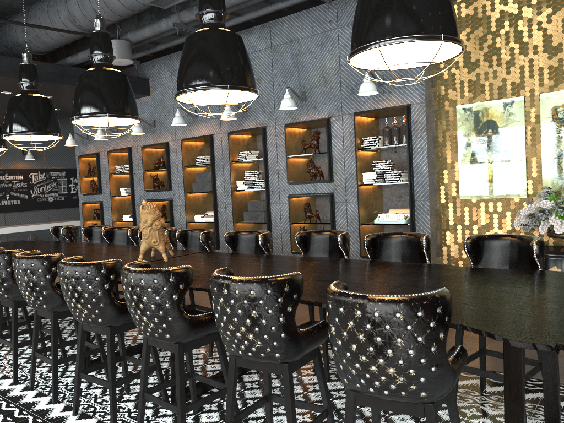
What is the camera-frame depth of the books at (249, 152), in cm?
753.6
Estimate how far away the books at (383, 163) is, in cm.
611.5
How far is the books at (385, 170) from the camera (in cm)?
611.5
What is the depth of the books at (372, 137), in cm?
617.1
